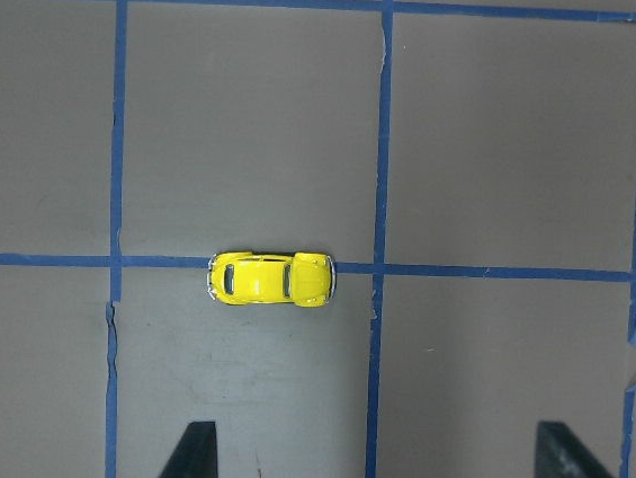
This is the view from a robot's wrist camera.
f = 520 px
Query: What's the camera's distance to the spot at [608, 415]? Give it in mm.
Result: 483 millimetres.
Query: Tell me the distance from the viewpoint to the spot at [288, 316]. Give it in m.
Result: 0.484 metres.
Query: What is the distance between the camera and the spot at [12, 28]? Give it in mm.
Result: 479 millimetres.
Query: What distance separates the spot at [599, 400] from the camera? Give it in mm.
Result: 483 millimetres.
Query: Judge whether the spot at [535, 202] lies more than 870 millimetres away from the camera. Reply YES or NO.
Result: NO.
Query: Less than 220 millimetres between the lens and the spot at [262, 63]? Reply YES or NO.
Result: NO.
